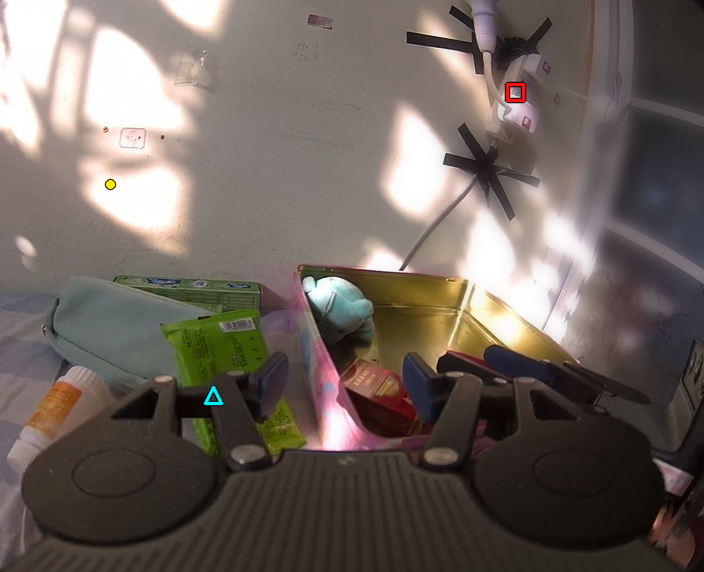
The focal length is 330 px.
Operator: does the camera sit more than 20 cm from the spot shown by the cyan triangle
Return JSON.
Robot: {"answer": false}
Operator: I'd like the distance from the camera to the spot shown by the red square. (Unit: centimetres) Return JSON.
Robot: {"answer_cm": 37.5}
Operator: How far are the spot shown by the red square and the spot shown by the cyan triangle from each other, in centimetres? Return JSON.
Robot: {"answer_cm": 51.5}
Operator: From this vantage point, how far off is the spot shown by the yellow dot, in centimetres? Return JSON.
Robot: {"answer_cm": 31.0}
